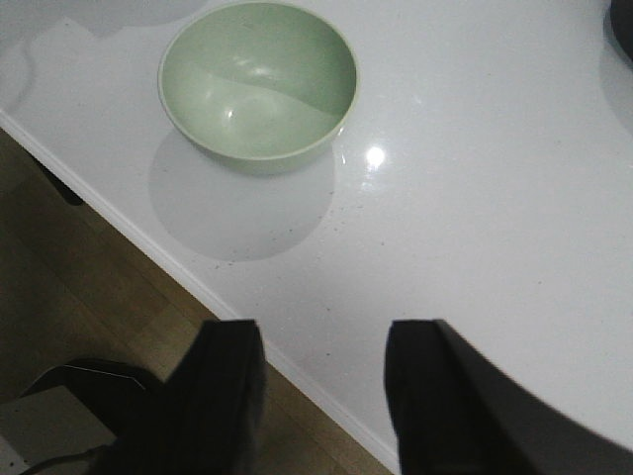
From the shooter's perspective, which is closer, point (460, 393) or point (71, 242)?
point (460, 393)

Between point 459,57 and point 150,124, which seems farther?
point 459,57

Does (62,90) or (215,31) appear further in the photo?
(62,90)

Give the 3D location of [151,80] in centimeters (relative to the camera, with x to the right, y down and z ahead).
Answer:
(-12.9, -11.6, 39.3)

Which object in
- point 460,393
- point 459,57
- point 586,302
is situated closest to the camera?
point 460,393

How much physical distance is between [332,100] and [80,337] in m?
0.925

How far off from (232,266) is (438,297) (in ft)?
0.465

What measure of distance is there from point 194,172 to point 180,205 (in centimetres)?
2.8

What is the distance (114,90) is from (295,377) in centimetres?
26.1

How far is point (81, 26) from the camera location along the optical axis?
1.351ft

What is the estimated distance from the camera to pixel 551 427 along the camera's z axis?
73 millimetres

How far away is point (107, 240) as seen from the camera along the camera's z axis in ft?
3.751

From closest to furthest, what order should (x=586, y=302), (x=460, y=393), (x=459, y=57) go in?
(x=460, y=393) < (x=586, y=302) < (x=459, y=57)

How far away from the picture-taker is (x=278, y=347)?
313 millimetres

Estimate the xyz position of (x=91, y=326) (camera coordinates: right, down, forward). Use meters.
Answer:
(-0.481, 0.217, 1.064)

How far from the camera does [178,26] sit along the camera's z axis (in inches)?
16.44

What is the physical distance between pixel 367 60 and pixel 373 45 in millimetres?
19

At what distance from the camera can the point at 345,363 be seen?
1.019 ft

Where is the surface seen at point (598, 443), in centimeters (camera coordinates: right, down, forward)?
(4.1, 3.1, 7.0)

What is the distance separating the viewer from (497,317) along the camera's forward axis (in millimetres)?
328

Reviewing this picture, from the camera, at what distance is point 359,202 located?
1.175 ft

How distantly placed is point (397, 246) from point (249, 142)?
13.4 cm

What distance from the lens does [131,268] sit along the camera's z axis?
111.9 centimetres
